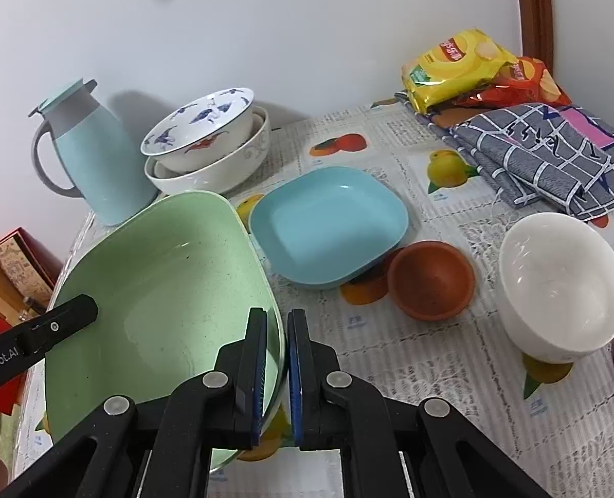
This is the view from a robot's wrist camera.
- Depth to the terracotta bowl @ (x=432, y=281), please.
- 0.256 m
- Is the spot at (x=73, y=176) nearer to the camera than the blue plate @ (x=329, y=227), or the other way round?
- the blue plate @ (x=329, y=227)
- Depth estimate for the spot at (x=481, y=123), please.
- 0.325 m
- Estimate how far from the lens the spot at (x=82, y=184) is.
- 0.390 m
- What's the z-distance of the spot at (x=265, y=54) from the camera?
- 0.442 m
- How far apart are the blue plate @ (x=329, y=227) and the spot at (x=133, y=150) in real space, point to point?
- 0.342 m
